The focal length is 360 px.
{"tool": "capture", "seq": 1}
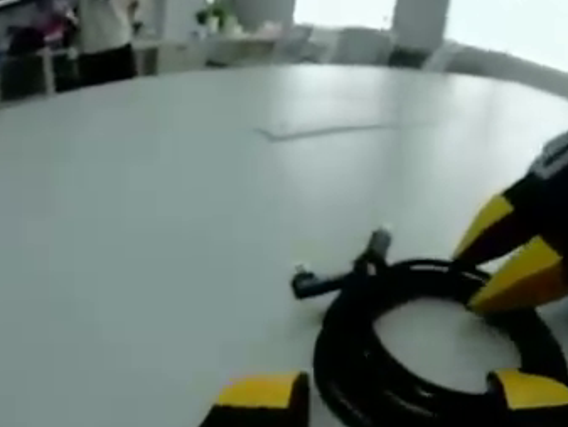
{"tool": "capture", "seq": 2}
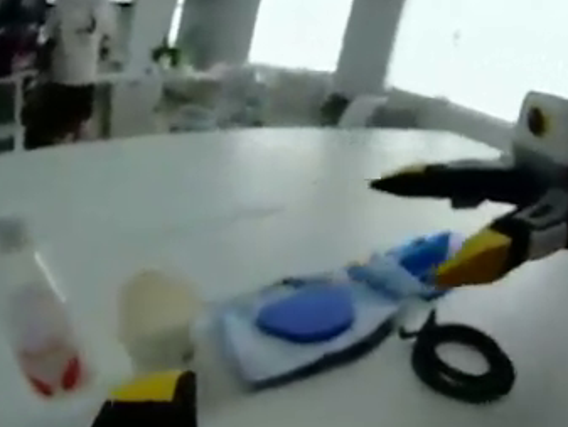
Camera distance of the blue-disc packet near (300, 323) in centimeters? Approx. 34.1cm
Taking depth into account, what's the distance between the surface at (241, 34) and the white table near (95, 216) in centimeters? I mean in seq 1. Approx. 332.3cm
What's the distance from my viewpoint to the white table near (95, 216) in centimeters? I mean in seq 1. Approx. 23.2cm
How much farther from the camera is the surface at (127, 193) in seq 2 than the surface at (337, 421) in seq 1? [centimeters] 51.4cm
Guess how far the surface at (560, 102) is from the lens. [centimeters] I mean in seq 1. Approx. 116.6cm
